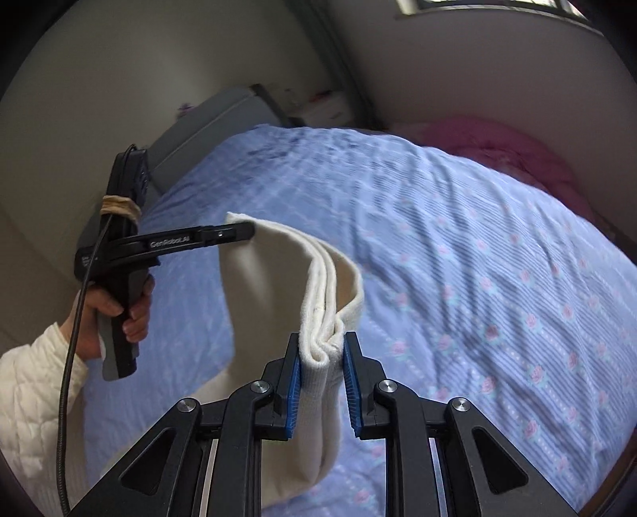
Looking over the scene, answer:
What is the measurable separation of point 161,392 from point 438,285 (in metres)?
0.598

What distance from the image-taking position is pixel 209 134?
1.271 meters

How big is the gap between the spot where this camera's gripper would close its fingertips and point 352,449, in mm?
215

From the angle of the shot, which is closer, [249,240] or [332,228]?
[249,240]

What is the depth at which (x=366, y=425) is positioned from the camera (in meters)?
0.064

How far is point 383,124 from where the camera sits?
1.633m

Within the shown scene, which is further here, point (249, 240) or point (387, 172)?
point (387, 172)

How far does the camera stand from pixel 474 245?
0.336m

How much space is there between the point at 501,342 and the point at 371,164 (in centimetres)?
51.5

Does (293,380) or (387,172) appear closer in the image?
(293,380)

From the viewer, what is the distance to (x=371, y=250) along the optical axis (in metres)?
0.420

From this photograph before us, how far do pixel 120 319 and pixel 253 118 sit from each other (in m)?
1.588

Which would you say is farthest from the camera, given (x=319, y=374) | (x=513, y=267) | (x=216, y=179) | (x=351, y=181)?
(x=216, y=179)

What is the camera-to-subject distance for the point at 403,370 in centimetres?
28.7

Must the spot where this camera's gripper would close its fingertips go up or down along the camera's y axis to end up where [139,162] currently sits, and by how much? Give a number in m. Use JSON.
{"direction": "up", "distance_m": 0.126}

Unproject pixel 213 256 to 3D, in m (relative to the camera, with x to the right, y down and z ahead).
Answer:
(-0.300, -0.043, 0.631)

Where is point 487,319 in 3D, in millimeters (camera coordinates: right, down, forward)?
(226, 65, 274)

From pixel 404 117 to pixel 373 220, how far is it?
4.773ft

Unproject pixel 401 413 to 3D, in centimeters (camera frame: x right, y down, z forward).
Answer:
(2.4, 4.3, 6.3)

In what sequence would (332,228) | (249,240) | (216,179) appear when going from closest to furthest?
(249,240) < (332,228) < (216,179)

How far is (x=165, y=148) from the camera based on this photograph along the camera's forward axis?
4.125ft

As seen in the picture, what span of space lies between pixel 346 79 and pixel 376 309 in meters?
1.783

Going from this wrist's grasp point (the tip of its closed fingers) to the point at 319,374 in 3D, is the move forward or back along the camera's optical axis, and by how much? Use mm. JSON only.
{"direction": "back", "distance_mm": 28}

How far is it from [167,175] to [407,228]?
5.100 ft

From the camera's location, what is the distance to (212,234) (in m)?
0.183

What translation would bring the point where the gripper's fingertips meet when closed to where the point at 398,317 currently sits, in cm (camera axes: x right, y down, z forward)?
(10.8, 2.9, 20.4)

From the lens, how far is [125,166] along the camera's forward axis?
137 millimetres
